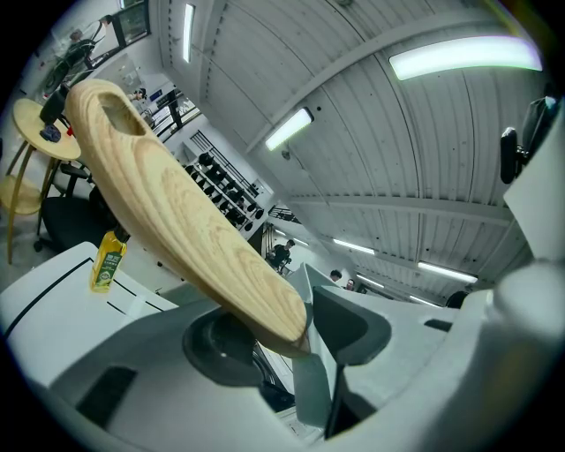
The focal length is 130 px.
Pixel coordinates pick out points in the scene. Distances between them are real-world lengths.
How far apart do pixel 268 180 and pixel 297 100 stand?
2552 millimetres

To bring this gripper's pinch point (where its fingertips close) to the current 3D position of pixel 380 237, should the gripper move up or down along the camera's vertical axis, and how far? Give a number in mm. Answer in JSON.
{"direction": "down", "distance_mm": 288}

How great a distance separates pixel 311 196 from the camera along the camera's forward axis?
3.353 meters

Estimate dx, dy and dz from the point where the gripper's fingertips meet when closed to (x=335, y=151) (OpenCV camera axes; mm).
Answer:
(776, -1180, 1750)

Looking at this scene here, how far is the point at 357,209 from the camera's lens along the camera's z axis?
259.7 centimetres

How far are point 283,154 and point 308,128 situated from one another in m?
0.591

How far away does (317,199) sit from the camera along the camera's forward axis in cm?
311.4

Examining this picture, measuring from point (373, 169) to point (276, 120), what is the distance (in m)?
1.651

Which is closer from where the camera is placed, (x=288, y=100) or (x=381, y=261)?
(x=288, y=100)

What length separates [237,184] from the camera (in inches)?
109.19

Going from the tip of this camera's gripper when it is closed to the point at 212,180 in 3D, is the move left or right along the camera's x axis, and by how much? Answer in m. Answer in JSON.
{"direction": "left", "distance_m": 1.525}

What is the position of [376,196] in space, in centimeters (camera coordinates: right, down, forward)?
(155.3, -45.9, 197.6)

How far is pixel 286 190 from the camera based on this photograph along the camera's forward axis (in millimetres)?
4010

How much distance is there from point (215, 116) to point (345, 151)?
3229 mm

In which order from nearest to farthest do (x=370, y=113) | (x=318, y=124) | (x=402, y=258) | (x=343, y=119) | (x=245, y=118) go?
(x=370, y=113), (x=343, y=119), (x=318, y=124), (x=245, y=118), (x=402, y=258)

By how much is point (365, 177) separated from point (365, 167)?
17.9 centimetres

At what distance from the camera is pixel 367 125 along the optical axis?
1229 millimetres

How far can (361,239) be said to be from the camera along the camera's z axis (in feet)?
11.192

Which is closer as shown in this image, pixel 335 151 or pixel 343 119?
pixel 343 119

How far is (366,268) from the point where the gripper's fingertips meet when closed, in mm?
5766

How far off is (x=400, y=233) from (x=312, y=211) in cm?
240.4

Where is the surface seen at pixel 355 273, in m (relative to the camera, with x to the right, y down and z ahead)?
(2.643, 1.867, 4.485)

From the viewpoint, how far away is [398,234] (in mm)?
2230

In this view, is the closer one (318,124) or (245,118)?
(318,124)

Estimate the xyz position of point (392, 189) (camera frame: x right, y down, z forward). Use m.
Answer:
(1.634, -0.519, 1.670)

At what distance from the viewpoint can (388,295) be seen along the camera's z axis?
4119 mm

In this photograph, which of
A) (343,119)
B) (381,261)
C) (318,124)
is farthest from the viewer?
(381,261)
